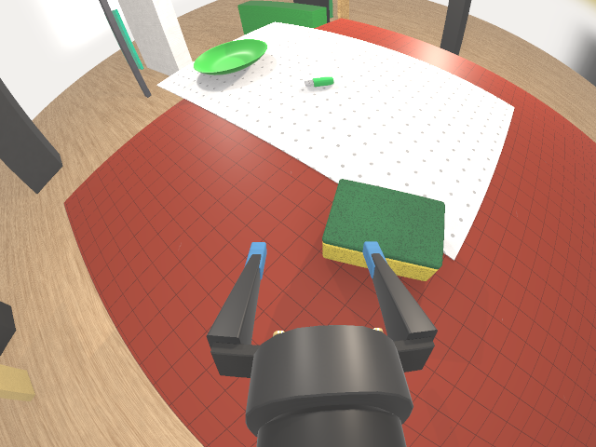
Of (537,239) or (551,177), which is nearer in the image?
(537,239)

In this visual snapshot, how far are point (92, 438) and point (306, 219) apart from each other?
4.556 ft

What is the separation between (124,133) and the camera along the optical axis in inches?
64.57

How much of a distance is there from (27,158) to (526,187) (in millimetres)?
2601

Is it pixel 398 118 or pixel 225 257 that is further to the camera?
pixel 398 118

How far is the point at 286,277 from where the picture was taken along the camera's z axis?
22.7 centimetres

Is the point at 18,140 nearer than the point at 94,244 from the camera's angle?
No

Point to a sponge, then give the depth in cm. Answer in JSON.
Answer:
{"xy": [387, 223], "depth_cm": 20.2}

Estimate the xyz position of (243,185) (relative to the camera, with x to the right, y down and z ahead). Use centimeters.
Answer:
(-5.8, -4.0, 28.1)

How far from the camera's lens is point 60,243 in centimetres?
120.8

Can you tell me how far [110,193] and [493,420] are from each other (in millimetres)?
489

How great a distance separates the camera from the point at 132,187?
30.1 cm

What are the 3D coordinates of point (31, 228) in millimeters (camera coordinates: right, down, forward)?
(-1974, 38, 1312)

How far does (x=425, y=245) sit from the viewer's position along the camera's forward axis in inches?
7.46

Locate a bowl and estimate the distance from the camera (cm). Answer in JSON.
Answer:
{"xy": [230, 57], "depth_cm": 44.3}

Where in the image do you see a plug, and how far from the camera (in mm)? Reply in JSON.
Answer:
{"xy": [319, 82], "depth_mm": 354}

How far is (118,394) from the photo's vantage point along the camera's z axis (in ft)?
2.61

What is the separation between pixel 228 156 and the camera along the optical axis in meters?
0.31

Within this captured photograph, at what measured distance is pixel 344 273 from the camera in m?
0.22

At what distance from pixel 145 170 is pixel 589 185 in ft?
2.14
